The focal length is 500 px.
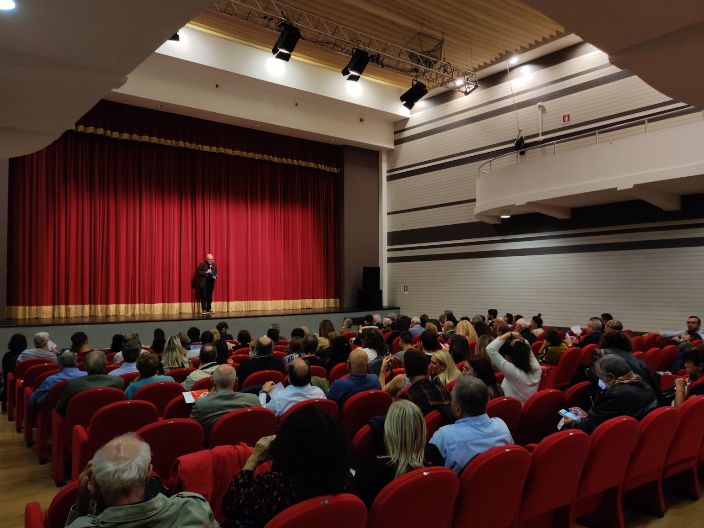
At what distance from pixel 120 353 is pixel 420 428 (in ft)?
15.2

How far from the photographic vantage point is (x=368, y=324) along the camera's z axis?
8.57m

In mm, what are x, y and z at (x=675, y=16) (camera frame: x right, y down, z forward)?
(1431, -1095, 2226)

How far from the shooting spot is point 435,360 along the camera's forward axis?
399 centimetres

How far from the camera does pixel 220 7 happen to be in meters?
9.63

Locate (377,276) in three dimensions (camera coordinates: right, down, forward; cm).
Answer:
(73, 36, 1449)

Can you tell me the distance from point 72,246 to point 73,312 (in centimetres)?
143

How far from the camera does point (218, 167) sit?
1303 cm

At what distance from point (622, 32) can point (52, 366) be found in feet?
17.8

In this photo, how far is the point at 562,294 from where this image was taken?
36.3 feet

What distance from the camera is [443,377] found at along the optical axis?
3851 mm

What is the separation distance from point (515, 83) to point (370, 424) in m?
11.6

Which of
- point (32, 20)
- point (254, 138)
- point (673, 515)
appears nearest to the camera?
point (32, 20)

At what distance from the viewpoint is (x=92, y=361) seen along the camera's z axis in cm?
395

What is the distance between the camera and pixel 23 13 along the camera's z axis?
2.42m

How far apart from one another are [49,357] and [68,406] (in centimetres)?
256

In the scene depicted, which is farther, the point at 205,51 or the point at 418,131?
the point at 418,131

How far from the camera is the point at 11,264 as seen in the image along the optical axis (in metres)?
10.1

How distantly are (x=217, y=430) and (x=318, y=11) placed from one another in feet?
31.2

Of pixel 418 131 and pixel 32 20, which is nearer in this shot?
pixel 32 20

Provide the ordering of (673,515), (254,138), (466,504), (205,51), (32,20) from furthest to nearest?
1. (254,138)
2. (205,51)
3. (673,515)
4. (32,20)
5. (466,504)

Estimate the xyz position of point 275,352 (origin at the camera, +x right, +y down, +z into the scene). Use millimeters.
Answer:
(-945, 1100, 6179)

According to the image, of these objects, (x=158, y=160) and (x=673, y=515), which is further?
(x=158, y=160)
